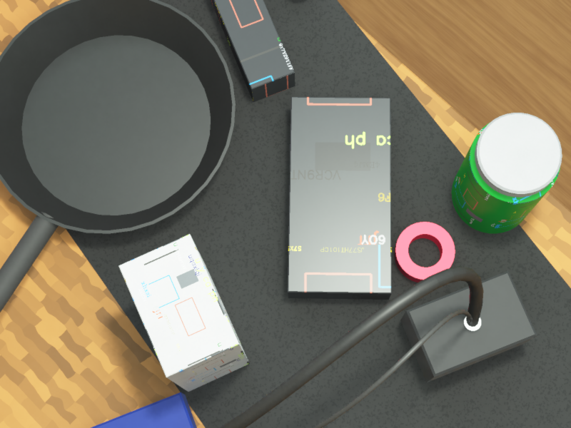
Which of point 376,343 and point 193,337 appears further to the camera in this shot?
point 376,343

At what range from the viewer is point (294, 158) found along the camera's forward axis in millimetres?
1001

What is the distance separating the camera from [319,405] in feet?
3.228

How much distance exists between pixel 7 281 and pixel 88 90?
214mm

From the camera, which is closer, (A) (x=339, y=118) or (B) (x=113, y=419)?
(B) (x=113, y=419)

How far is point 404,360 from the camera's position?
73.0 cm

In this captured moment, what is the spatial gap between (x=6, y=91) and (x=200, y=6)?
21.1 cm

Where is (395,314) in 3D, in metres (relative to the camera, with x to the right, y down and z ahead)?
(0.080, 0.074, 0.783)

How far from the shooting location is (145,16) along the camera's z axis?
1049 mm

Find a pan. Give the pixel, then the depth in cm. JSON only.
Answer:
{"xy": [108, 120], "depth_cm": 104.9}

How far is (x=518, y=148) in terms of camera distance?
886mm

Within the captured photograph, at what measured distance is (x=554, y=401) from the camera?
98.0 centimetres

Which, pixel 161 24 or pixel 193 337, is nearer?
pixel 193 337

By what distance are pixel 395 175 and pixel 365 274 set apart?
4.56 inches

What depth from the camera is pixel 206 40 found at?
1.025 meters

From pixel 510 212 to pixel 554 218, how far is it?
108 millimetres

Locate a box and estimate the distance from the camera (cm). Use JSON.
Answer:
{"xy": [183, 314], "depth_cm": 84.6}

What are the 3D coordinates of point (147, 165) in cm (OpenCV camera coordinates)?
(-13.4, -4.7, 103.7)

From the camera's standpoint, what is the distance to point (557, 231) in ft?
3.340
